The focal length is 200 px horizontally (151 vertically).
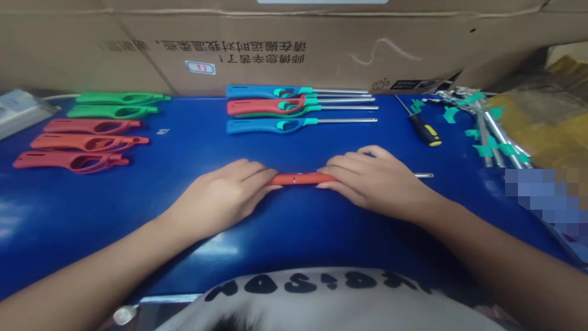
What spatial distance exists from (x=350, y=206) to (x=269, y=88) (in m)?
0.281

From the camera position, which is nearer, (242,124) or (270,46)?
(270,46)

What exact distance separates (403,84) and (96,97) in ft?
1.854

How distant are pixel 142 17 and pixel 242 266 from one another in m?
0.416

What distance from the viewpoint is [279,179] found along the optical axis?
252 mm

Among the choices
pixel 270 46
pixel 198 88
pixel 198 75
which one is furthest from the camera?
pixel 198 88

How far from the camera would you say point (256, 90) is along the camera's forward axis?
0.322 m

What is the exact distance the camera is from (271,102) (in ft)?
1.039

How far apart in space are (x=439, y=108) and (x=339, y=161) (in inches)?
11.53

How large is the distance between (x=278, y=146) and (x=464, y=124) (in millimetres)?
356

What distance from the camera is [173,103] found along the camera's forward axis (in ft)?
1.108

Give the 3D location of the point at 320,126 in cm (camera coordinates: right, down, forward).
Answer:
(4.6, -9.1, 34.1)

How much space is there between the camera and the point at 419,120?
13.95 inches

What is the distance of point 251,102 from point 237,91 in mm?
43

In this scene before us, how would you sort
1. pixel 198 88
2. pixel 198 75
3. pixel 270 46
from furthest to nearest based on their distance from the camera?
pixel 198 88 → pixel 198 75 → pixel 270 46

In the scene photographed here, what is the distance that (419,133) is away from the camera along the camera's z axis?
35.3 cm

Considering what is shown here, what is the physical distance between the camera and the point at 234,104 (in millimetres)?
306

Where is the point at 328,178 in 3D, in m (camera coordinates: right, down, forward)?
(0.043, 0.020, 0.261)

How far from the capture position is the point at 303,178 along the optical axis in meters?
0.259

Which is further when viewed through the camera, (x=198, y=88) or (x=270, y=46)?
(x=198, y=88)

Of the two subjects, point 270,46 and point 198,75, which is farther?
point 198,75

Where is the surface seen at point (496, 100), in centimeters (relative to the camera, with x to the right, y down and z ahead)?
(36.8, -16.0, 37.5)

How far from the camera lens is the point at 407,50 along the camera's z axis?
27.6 cm
